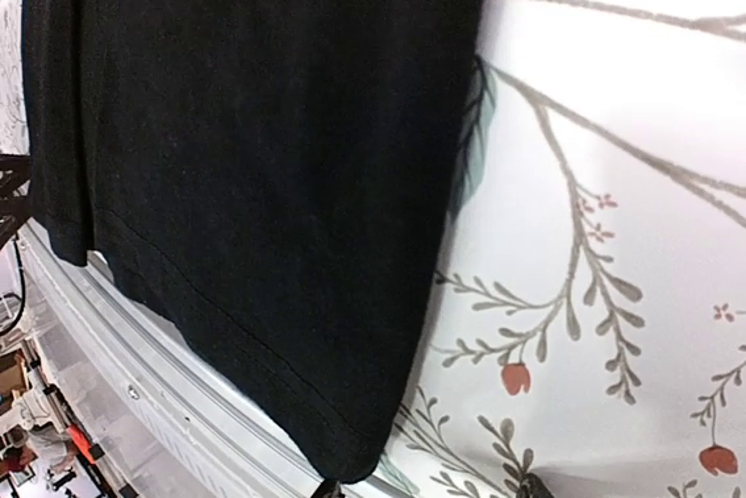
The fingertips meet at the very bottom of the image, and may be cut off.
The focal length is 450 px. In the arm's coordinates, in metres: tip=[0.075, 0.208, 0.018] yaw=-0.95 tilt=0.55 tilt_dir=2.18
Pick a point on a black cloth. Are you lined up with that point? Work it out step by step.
Black cloth: at (246, 116)
Going straight down, the gripper lands at: (454, 462)
Error right in the image: about -0.050 m
Error up in the image: about 0.080 m
Image right, in the arm's axes = (cos(yaw), sin(yaw)) = (cos(-0.95), sin(-0.95)) = (0.582, -0.813)
Image up, in the arm's axes = (-sin(yaw), cos(yaw)) = (0.813, 0.582)
Move = error right * image right + error up * image up = -0.050 * (0.582, -0.813) + 0.080 * (0.813, 0.582) = (0.036, 0.087) m
Target = tip + move = (0.075, 0.208) + (0.036, 0.087) = (0.111, 0.295) m
Distance to move = sqrt(0.036^2 + 0.087^2) = 0.094 m
Lined up (within 0.02 m)? 0.094 >= 0.02, so no
